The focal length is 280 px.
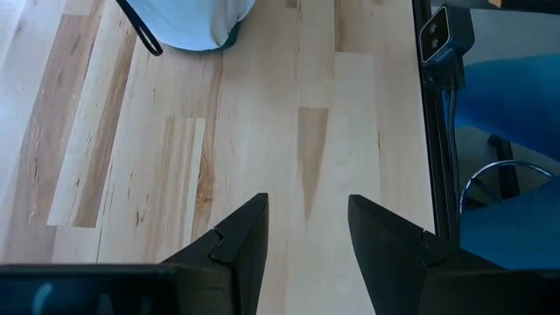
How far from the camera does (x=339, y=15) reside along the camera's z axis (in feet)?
1.09

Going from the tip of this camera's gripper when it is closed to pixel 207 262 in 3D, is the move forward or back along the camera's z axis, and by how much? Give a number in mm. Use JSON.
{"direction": "back", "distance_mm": 52}

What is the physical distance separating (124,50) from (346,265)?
32.4 cm

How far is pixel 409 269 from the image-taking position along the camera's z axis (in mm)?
64

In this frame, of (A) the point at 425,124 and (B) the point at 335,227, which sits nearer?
(B) the point at 335,227

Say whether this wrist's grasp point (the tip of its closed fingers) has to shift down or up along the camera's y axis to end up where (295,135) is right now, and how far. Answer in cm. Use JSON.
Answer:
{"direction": "up", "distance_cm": 4.5}

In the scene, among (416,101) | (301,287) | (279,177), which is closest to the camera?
(301,287)

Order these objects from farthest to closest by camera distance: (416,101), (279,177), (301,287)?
(416,101)
(279,177)
(301,287)

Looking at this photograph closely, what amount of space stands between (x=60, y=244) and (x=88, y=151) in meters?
0.09

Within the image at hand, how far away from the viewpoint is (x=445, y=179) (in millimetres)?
282

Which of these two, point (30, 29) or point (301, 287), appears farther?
point (30, 29)

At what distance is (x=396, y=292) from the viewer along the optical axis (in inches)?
2.78

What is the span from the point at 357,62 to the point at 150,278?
32.3 centimetres

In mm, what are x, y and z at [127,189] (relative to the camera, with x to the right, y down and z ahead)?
(-148, 28, 270)

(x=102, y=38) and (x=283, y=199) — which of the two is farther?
(x=102, y=38)

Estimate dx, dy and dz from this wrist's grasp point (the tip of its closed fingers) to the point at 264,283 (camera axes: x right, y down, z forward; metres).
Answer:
(-0.026, 0.090, 0.142)

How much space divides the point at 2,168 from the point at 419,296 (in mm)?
367

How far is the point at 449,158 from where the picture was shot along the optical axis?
0.29 metres

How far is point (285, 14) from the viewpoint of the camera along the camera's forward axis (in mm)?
330

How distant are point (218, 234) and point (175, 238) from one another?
0.21m

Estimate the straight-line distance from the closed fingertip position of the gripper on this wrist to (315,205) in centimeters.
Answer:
16.6

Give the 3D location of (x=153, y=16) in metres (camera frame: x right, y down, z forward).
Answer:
(-0.110, -0.124, 0.241)

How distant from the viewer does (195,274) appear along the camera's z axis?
0.04 meters

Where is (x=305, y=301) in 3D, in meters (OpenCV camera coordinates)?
(0.021, 0.124, 0.249)

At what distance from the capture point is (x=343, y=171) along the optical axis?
0.28m

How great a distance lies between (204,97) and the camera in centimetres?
29.8

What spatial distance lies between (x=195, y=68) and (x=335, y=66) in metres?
0.15
